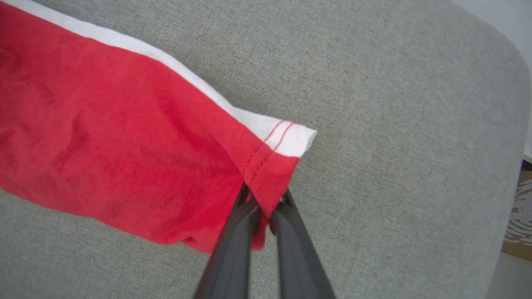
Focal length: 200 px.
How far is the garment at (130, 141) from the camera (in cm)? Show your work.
Real span ≈ 14.2 cm
Opposite edges: (102, 222), (163, 52)
Span in pixels = √((163 - 102)² + (222 - 52)²) = 181 px
Distance = focal length · real span / span in pixels = 200 · 14.2 / 181 = 15.7 cm
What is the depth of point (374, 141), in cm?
17.7
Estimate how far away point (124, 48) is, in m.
0.16
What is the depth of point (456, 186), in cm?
18.3
